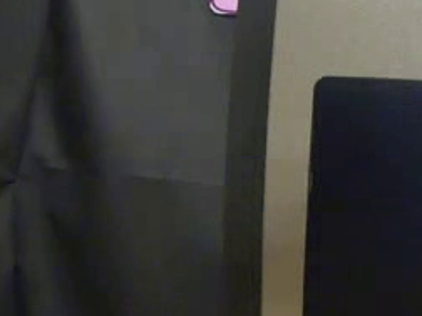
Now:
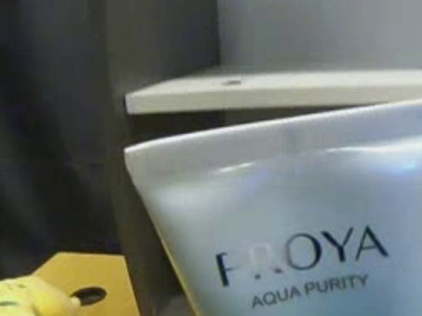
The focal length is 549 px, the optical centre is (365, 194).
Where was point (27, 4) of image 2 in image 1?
[106, 165]
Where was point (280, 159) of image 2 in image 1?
moved
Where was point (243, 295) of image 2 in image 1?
moved
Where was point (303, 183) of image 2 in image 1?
moved
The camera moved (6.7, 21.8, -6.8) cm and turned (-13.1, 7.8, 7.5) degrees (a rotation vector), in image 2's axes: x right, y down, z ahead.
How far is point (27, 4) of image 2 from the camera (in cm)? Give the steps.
In image 1: (106, 165)
Lens distortion: too large to triangulate
Depth by eye ≈ 76.9 cm
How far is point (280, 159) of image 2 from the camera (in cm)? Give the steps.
In image 1: it moved, so can't triangulate
Depth by eye ≈ 8.3 cm
